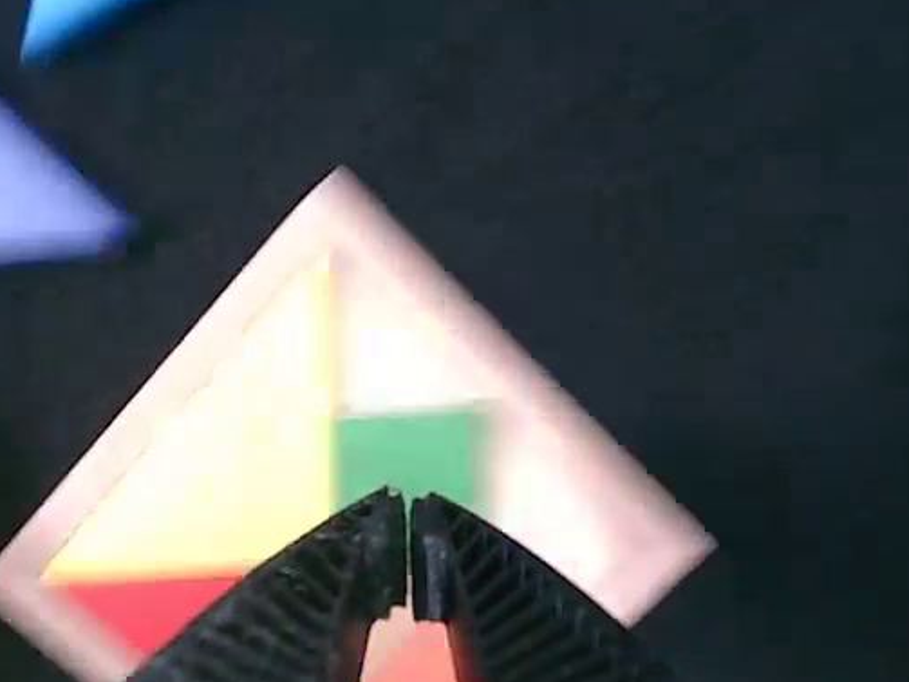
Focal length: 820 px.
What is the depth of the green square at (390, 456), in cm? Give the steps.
True size ~ 3.4 cm
Endpoints: (337, 455), (483, 459)
Size in the image = sqrt((483 - 337)**2 + (459 - 455)**2) = 146 px
Distance from the camera = focal length * true size / size in the image = 820 * 3.4 / 146 = 19.1 cm
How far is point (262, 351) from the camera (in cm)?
18.3
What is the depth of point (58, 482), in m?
0.19
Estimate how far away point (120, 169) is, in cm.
17.8
